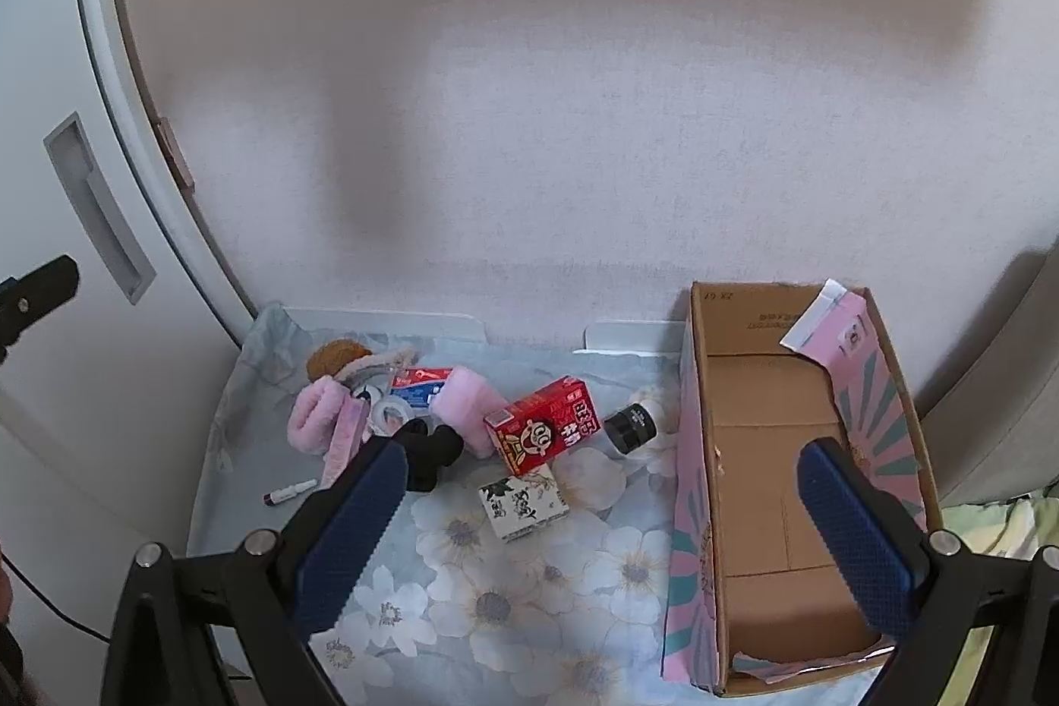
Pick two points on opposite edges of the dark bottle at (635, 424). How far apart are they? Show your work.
Actual span: about 4.2 cm
Edges: (609, 441), (651, 415)
Span in the image = sqrt((651 - 609)^2 + (441 - 415)^2) = 49 px
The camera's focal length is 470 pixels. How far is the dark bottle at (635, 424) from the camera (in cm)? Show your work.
Distance = focal length * actual span / span in the image = 470 * 4.2 / 49 = 40.3 cm
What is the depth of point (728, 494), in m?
0.355
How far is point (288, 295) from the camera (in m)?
0.434
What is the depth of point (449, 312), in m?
0.439
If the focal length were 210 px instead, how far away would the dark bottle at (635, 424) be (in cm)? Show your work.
Distance = focal length * actual span / span in the image = 210 * 4.2 / 49 = 18.0 cm
